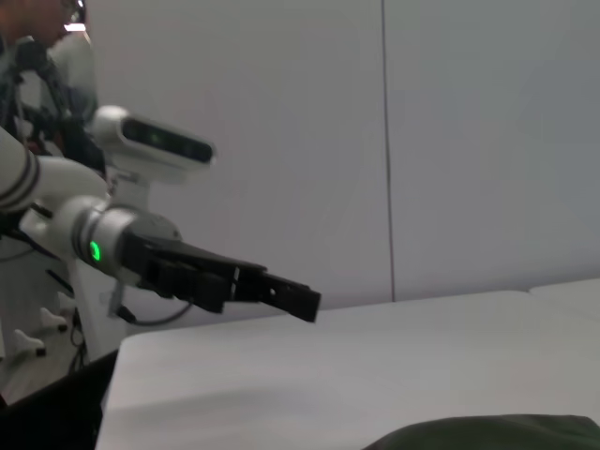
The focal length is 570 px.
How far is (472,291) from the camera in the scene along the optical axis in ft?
2.95

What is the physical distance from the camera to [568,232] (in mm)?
920

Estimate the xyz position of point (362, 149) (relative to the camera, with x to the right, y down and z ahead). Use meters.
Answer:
(0.083, -0.115, 0.837)

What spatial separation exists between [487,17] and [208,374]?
2.083 feet

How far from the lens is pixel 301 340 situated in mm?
713

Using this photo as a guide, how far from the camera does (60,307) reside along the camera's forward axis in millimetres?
3685

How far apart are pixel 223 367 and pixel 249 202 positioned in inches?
10.35

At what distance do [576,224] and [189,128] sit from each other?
622mm

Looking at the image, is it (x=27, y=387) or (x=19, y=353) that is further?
(x=19, y=353)

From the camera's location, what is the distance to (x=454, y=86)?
2.780ft

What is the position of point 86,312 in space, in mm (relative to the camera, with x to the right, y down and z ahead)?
(-627, 244, 1639)

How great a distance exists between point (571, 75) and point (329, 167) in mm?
401

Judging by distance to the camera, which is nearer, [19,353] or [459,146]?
[459,146]

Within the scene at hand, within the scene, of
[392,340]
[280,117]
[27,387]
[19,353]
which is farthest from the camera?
[19,353]

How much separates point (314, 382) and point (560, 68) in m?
0.62

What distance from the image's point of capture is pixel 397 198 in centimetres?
85.9

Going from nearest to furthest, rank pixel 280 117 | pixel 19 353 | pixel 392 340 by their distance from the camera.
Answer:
1. pixel 392 340
2. pixel 280 117
3. pixel 19 353

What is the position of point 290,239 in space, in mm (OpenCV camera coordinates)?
(-23, 18, 836)

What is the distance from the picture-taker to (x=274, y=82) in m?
0.79

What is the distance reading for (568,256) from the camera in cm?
92.6

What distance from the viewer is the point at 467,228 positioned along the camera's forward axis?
2.910 feet

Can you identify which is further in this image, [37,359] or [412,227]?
[37,359]

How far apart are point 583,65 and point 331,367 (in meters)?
0.62
